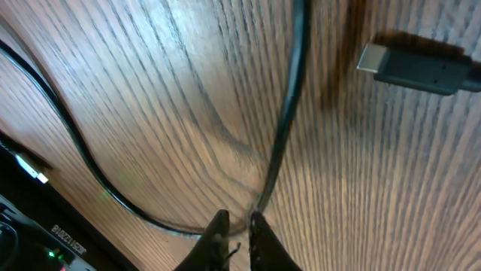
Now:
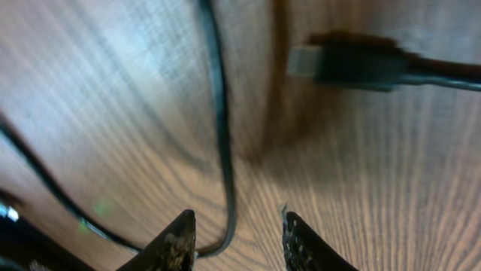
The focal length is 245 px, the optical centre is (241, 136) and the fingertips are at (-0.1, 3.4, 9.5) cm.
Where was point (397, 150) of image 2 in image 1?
[437, 150]
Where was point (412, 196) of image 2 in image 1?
[441, 195]
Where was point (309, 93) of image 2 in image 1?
[365, 89]
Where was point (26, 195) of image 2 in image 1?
[57, 160]
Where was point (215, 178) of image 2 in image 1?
[251, 161]
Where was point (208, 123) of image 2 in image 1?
[258, 109]
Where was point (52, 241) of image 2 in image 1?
[72, 207]
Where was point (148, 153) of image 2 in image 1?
[191, 132]
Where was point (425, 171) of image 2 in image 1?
[458, 172]
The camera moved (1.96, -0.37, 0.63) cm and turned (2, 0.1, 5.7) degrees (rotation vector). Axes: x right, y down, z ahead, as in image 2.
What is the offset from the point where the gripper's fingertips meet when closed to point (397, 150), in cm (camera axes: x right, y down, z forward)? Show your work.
In image 1: (437, 150)
Lens distortion: small
With the camera's turn undone = (437, 150) rotated by (-2, -0.1, -5.7) degrees = (437, 139)
Parallax in x = 437 - 397 = 40 px
Pixels from centre = 437 - 241 = 196 px
Depth = (focal length · move right - pixels from centre · move ahead) / parallax = (245 · 1.96 - 196 · 0.63) / 40 = (480.2 - 123.48) / 40 = 356.72 / 40 = 8.9 cm
Right of the camera = (x - centre x) · depth / focal length = (397 - 241) · 8.9 / 245 = 5.7 cm
Down from the camera = (y - centre y) · depth / focal length = (150 - 136) · 8.9 / 245 = 0.5 cm
Offset = (right, down, depth) - fingertips = (5.7, 0.5, 8.9) - (-0.1, 3.4, 9.5) = (5.8, -2.9, -0.6) cm
Between the fingers? no
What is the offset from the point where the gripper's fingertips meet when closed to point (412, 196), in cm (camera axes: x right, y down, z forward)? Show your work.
In image 1: (441, 195)
Lens distortion: small
With the camera's turn undone = (441, 195) rotated by (-2, -0.1, -5.7) degrees = (447, 184)
Parallax in x = 447 - 412 = 35 px
Pixels from centre = 447 - 241 = 206 px
Depth = (focal length · move right - pixels from centre · move ahead) / parallax = (245 · 1.96 - 206 · 0.63) / 35 = (480.2 - 129.78) / 35 = 350.42 / 35 = 10.0 cm
Right of the camera = (x - centre x) · depth / focal length = (412 - 241) · 10.0 / 245 = 7.0 cm
Down from the camera = (y - centre y) · depth / focal length = (196 - 136) · 10.0 / 245 = 2.4 cm
Offset = (right, down, depth) - fingertips = (7.0, 2.4, 10.0) - (-0.1, 3.4, 9.5) = (7.1, -1.0, 0.5) cm
Between the fingers? no
